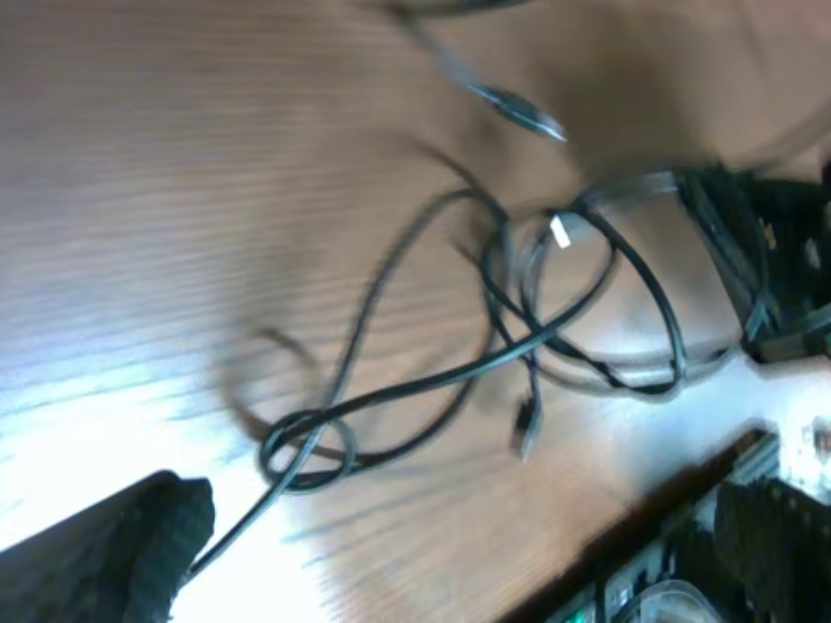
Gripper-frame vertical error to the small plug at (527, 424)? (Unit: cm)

15.6 cm down

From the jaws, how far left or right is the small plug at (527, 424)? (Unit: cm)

3.6 cm right

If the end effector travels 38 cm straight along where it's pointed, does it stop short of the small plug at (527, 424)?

nope

